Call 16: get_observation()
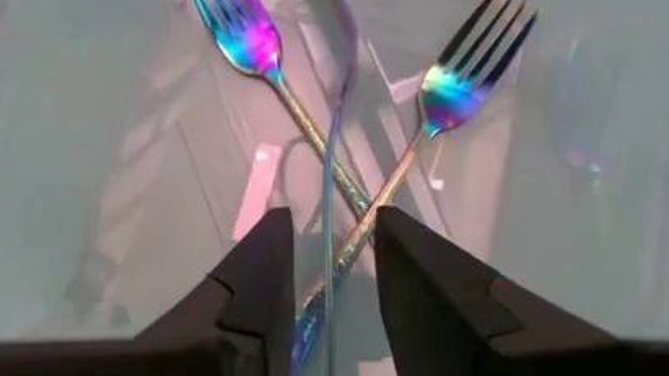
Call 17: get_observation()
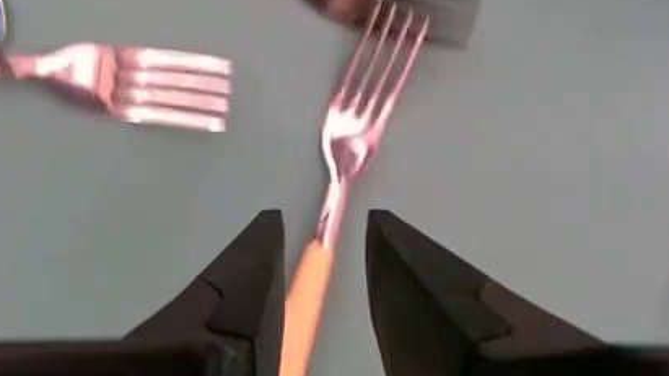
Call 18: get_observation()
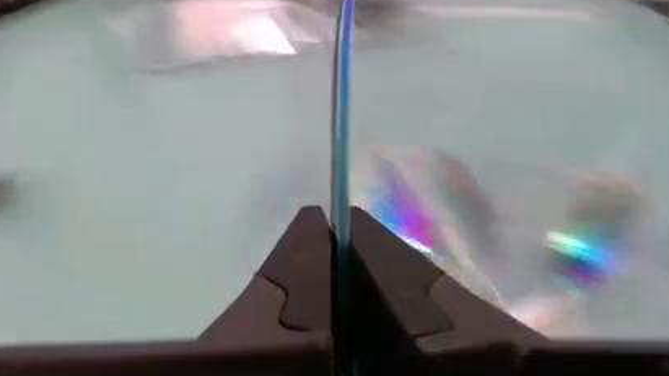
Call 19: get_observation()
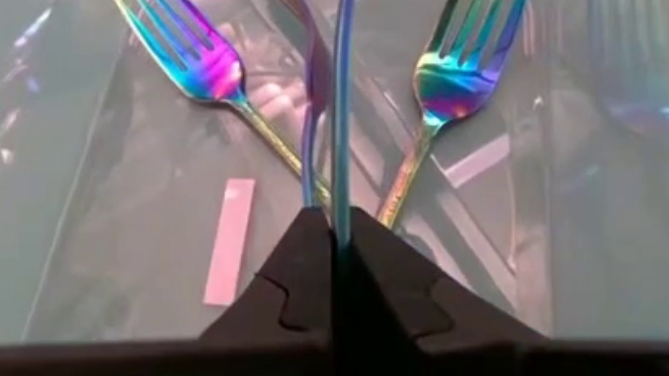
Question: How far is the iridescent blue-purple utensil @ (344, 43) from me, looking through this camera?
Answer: Approximately 17.6 centimetres.

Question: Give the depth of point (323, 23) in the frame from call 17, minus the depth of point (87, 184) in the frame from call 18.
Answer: -14.6 centimetres.

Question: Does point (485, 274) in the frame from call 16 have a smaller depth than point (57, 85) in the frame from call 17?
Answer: Yes.

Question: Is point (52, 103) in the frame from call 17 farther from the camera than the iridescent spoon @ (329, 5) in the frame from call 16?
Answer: No.

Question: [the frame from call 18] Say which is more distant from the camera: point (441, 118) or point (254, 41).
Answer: Point (254, 41).

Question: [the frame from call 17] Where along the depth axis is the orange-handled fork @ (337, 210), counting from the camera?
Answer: Approximately 20.4 centimetres.

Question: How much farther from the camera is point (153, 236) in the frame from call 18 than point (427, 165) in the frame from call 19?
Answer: 15.7 centimetres.

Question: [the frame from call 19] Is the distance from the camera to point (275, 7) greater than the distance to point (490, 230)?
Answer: Yes.

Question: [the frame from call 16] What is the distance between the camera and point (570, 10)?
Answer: Approximately 22.5 centimetres.

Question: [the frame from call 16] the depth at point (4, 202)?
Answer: Approximately 19.8 centimetres.

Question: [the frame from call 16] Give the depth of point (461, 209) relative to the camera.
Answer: Approximately 20.8 centimetres.

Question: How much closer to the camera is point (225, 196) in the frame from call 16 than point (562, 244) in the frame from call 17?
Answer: 3.3 centimetres.

